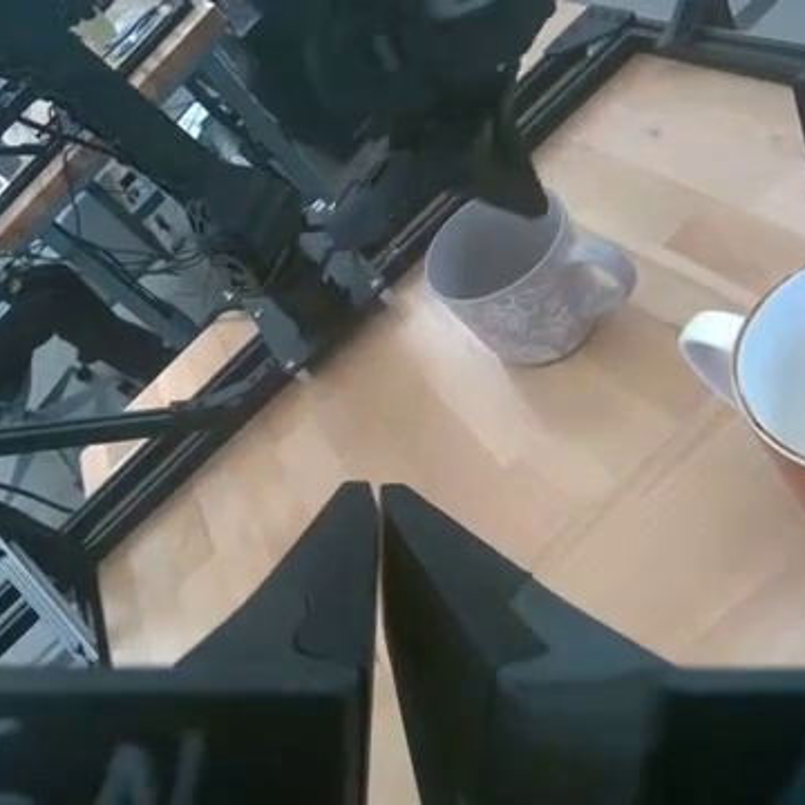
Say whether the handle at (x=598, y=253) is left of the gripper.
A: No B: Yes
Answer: A
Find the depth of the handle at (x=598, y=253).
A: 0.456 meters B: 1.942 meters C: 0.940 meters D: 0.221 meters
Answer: A
